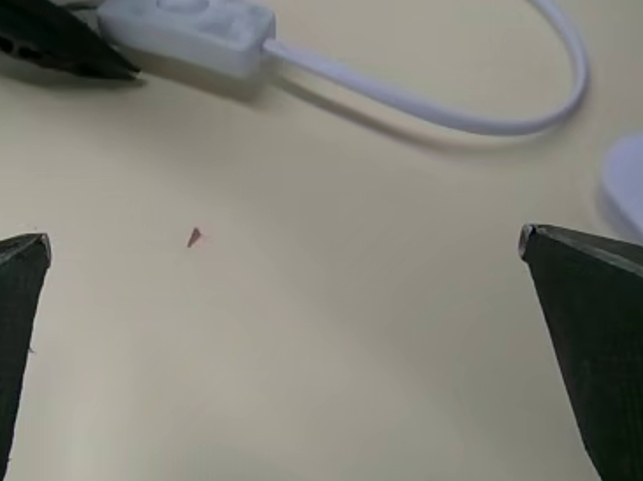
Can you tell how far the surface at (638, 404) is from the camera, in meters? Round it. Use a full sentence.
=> The camera sees the surface at (638, 404) at a depth of 0.08 meters.
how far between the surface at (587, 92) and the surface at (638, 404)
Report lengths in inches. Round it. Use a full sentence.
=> The straight-line distance between the surface at (587, 92) and the surface at (638, 404) is 8 inches.
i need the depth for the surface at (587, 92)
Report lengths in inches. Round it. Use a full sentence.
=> From the lens, the surface at (587, 92) is about 10 inches away.
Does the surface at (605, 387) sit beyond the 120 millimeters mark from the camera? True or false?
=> False
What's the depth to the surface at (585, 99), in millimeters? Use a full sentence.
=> The distance from the camera to the surface at (585, 99) is 250 millimeters.
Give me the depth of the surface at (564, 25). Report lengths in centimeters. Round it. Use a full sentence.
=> Along the camera's viewing axis, the surface at (564, 25) is 26 centimeters out.
